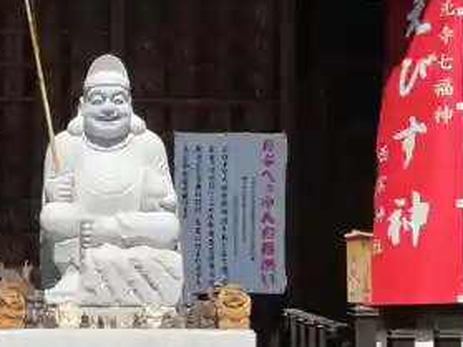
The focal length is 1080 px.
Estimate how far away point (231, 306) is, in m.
6.53
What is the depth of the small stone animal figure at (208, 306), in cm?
665.6
